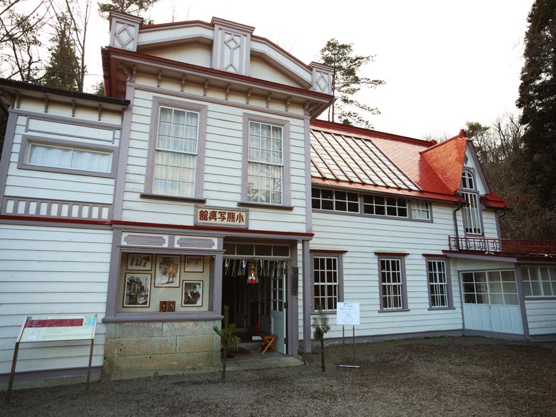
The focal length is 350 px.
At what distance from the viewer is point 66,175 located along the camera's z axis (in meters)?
7.58

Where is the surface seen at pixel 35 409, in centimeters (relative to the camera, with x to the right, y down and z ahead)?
(-383, 318, 549)

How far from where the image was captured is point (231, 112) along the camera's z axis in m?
9.32

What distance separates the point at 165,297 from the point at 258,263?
3.21 metres

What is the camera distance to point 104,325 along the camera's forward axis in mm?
7220

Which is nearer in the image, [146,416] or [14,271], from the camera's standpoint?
[146,416]

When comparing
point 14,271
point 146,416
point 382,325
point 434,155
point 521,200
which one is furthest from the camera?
point 521,200

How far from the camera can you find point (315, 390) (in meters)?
6.67

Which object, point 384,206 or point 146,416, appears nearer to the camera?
point 146,416

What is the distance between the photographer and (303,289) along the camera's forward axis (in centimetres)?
960

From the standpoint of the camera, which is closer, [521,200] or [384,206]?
[384,206]

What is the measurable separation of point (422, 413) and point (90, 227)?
23.6 feet

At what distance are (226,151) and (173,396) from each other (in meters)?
5.60

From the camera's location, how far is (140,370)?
24.0 ft

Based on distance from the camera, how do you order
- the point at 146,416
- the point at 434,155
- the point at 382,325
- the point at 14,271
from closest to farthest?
1. the point at 146,416
2. the point at 14,271
3. the point at 382,325
4. the point at 434,155

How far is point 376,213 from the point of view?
13.3 metres

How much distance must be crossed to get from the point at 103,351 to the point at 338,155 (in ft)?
35.0

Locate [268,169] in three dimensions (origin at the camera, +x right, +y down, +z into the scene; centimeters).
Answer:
(-25, -106, 953)

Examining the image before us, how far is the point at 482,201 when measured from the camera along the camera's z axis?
15769 mm

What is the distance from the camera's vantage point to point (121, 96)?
382 inches

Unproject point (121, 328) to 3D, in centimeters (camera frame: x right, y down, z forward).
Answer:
(-328, 252, 732)

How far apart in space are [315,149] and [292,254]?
19.1 feet

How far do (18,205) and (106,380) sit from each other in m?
3.99
